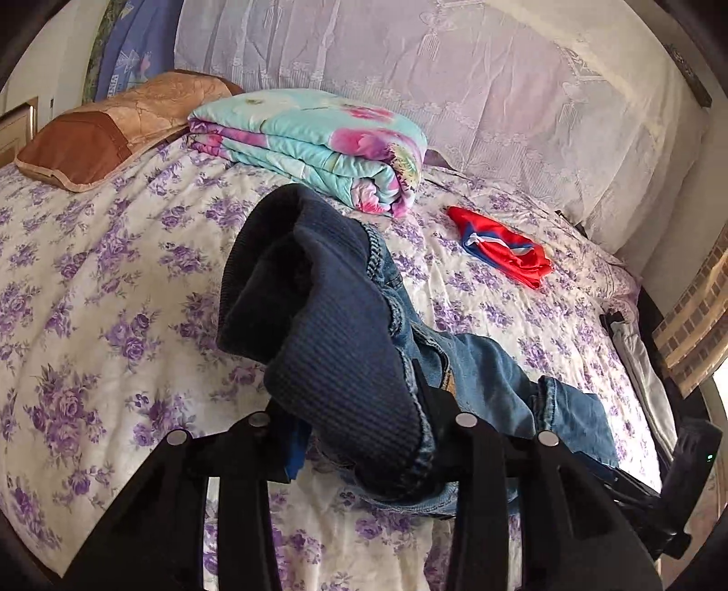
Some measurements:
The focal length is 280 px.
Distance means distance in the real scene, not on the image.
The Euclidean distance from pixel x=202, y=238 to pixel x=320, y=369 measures 0.265 meters.
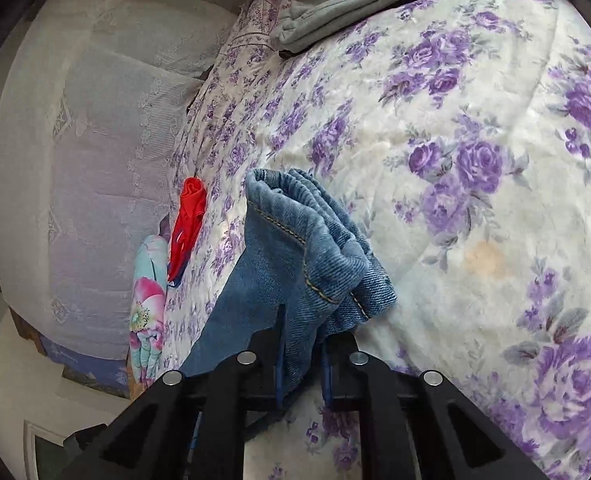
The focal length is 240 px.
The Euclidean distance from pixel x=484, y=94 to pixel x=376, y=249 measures 0.084 meters.
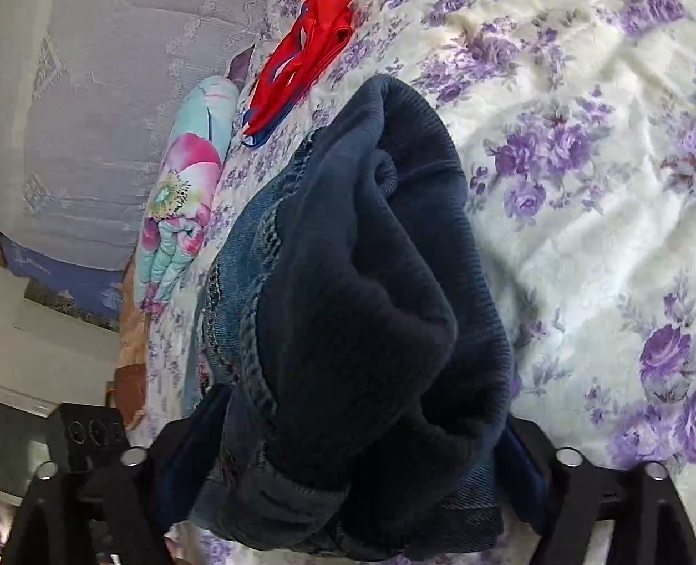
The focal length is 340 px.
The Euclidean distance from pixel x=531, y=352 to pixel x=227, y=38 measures 0.820 meters.
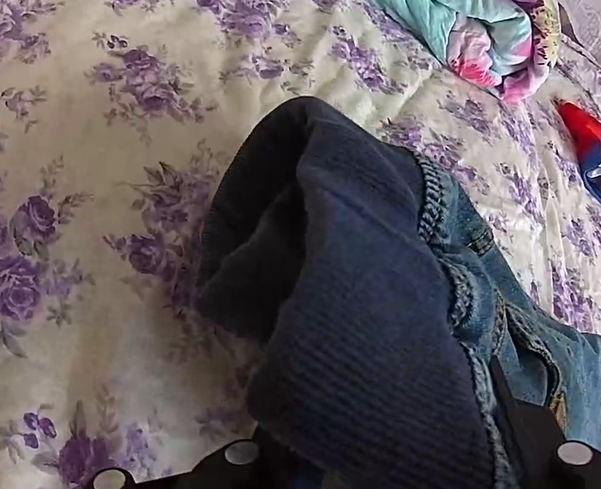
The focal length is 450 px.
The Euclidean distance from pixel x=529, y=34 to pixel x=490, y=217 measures 0.194 meters.
